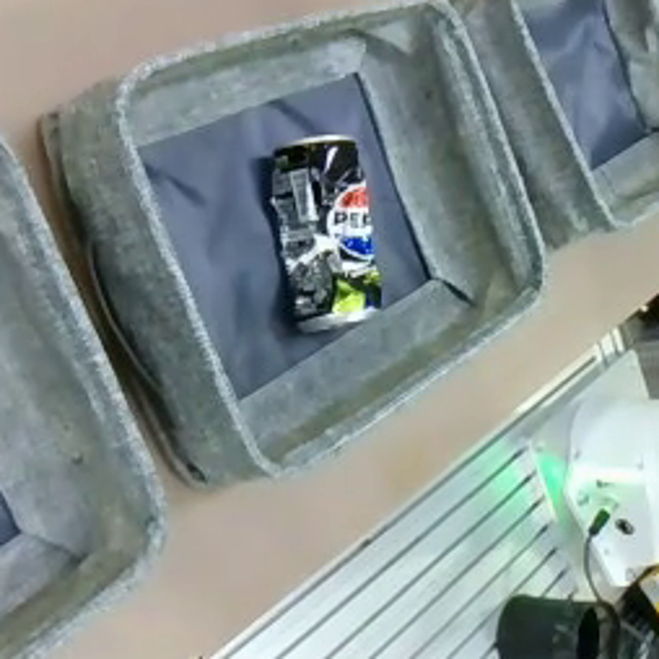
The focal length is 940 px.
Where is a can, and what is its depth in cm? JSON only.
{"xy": [320, 234], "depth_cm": 54.6}
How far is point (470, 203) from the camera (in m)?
0.641
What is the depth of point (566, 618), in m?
0.902
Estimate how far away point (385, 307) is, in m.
0.625
